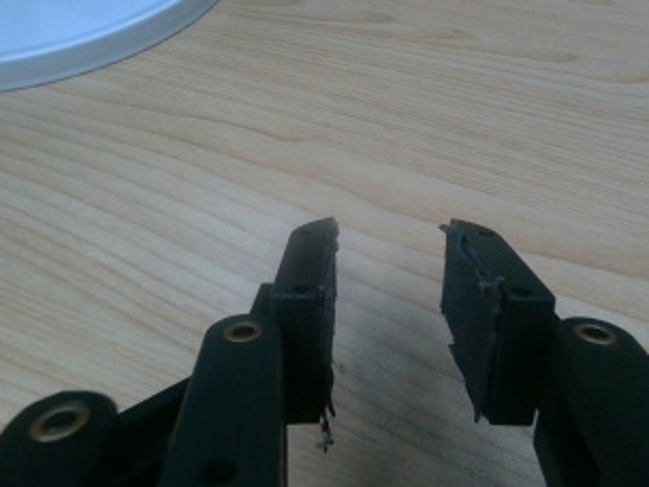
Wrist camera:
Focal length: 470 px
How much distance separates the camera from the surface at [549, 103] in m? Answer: 0.178 meters
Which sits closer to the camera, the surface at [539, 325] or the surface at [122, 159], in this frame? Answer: the surface at [539, 325]
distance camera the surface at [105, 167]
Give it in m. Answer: 0.165 meters
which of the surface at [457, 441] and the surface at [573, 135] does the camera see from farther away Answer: the surface at [573, 135]
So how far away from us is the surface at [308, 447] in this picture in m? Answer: 0.108 meters
